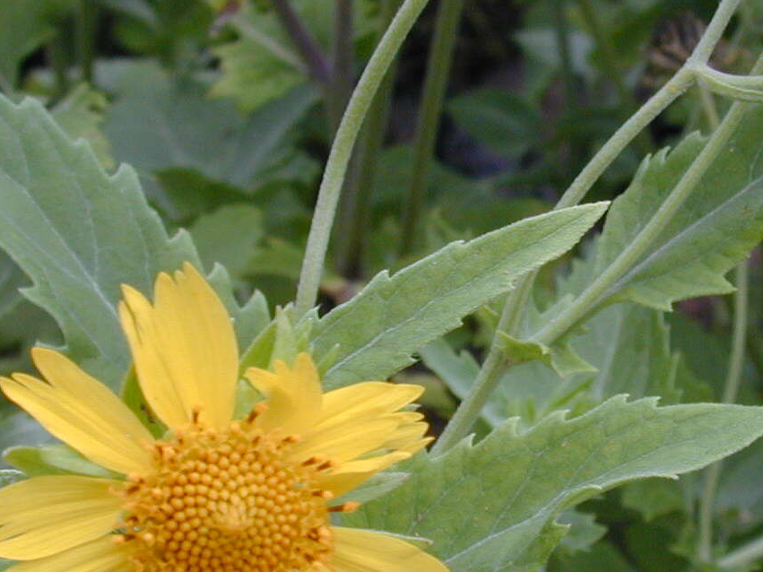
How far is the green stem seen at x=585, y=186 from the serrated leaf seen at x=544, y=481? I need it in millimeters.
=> Approximately 32 millimetres.
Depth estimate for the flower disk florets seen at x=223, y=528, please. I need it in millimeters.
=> It's roughly 195 millimetres from the lens.
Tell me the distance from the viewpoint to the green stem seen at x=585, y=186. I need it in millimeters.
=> Its depth is about 215 millimetres.
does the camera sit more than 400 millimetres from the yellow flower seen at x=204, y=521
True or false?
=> false
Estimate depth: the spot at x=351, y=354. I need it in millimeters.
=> Maybe 208 millimetres.
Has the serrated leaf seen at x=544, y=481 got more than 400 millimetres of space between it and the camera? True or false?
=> false
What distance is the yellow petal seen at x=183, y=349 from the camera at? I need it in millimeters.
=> Depth: 195 millimetres.
